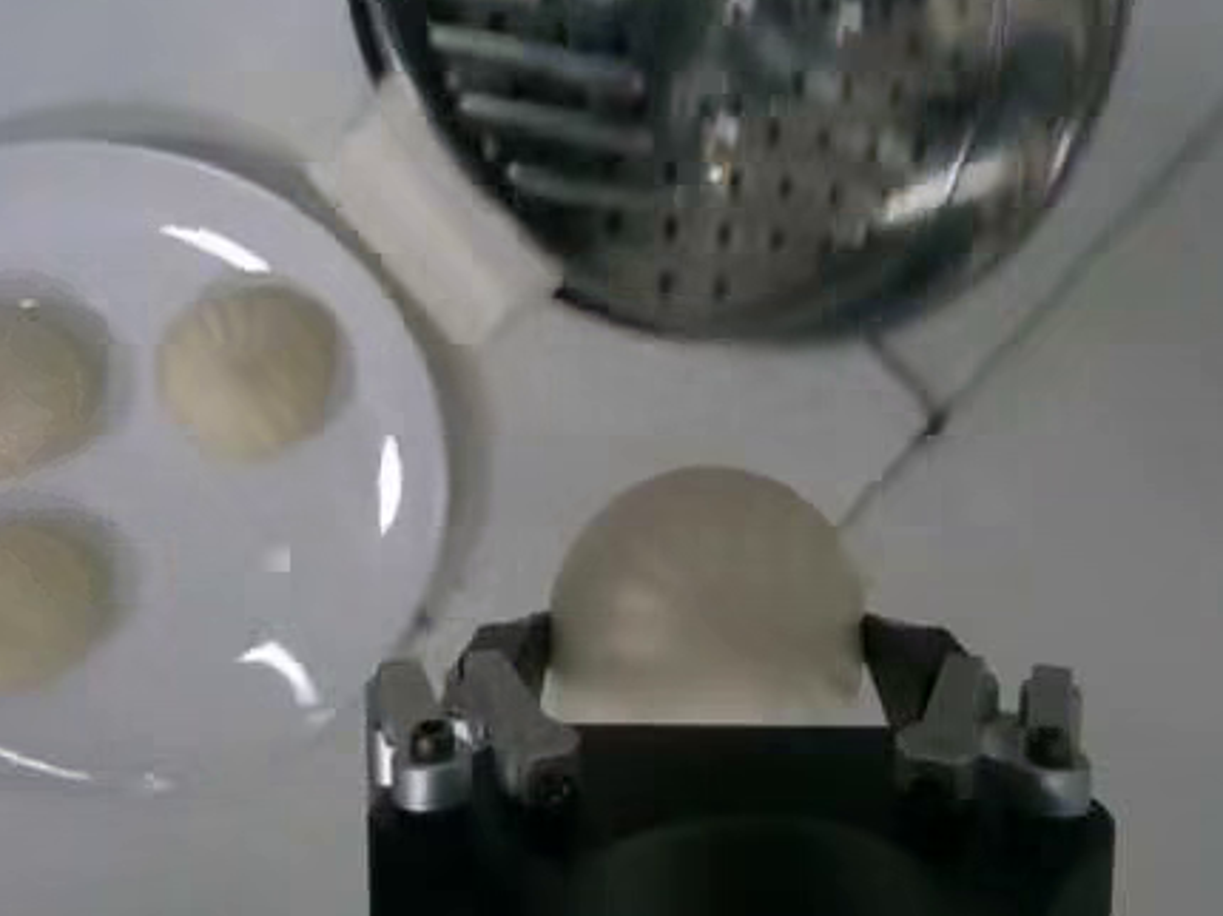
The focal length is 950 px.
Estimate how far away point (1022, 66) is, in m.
0.388
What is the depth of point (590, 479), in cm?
54.7
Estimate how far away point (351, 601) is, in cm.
50.1
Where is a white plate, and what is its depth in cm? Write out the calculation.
Location: (277, 553)
Endpoints: (96, 146), (96, 786)
Size in the image = 786 − 146 = 640 px
True size ≈ 31.2 cm
Distance = focal length × true size / size in the image = 950 × 31.2 / 640 = 46.3 cm
